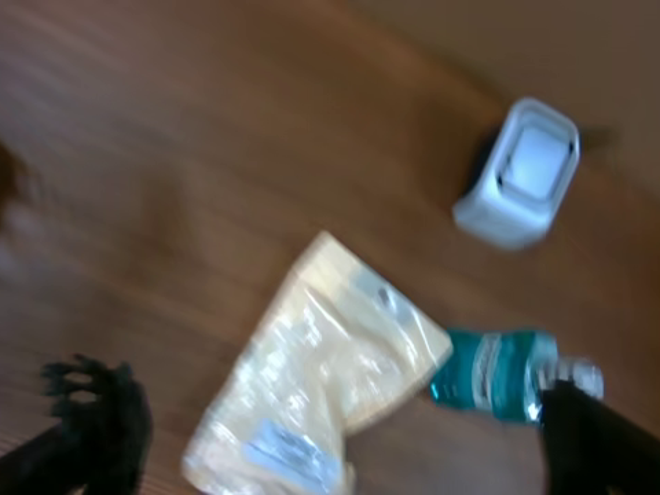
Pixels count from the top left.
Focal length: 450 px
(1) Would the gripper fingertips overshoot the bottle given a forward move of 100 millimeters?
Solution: no
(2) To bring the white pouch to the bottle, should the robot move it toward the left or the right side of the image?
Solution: right
